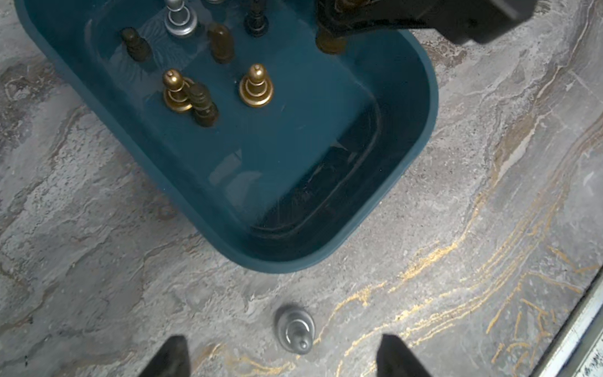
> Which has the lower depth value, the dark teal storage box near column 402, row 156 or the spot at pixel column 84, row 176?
The dark teal storage box near column 402, row 156.
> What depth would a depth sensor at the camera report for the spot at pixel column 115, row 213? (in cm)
Roughly 24.7 cm.
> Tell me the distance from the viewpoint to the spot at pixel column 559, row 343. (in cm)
Roughly 27.6 cm.
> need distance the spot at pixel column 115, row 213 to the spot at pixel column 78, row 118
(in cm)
Roughly 6.9 cm.
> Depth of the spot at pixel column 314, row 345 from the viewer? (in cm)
Roughly 25.5 cm.
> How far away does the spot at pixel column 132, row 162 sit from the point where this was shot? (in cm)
Roughly 25.2 cm.
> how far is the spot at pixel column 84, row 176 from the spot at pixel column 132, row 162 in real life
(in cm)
Roughly 3.2 cm.
